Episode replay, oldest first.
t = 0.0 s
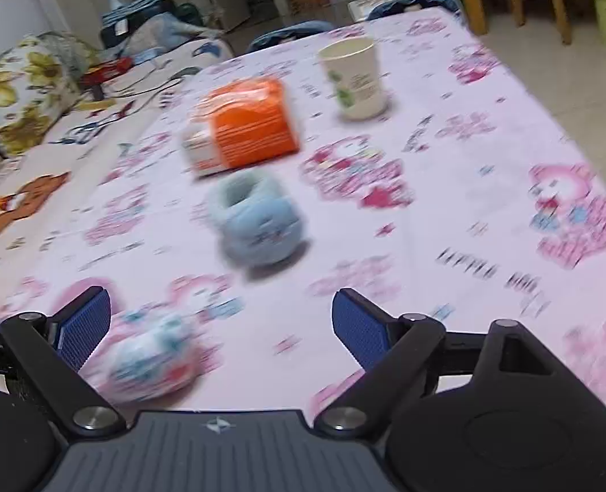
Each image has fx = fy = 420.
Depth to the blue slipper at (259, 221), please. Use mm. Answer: 222 mm
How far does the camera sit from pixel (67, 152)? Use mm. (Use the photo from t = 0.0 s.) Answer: 911 mm
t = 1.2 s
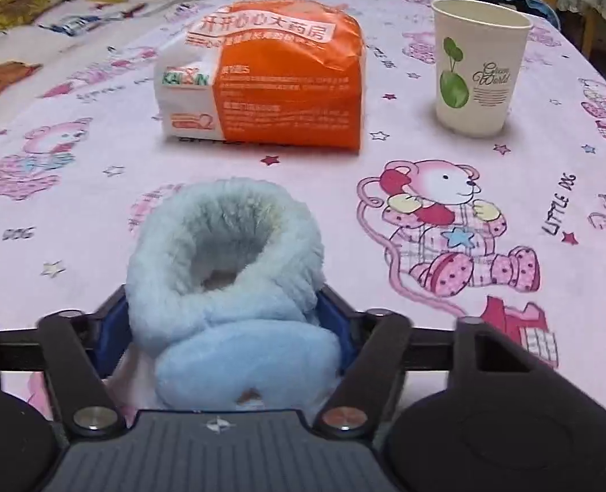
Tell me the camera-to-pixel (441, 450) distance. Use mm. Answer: 54 mm
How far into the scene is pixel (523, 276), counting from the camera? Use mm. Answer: 136 mm
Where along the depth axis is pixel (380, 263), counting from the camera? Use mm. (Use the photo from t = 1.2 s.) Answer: 143 mm
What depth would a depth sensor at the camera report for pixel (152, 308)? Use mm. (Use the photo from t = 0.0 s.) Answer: 238 mm
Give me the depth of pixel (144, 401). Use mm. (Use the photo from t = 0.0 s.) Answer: 180 mm
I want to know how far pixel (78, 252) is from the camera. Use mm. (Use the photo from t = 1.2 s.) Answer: 146 mm
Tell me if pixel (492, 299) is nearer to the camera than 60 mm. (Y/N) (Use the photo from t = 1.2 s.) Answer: N
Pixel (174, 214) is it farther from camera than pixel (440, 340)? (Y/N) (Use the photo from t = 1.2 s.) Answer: Y
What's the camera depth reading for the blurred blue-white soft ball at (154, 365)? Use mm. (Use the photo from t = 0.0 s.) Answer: 173 mm
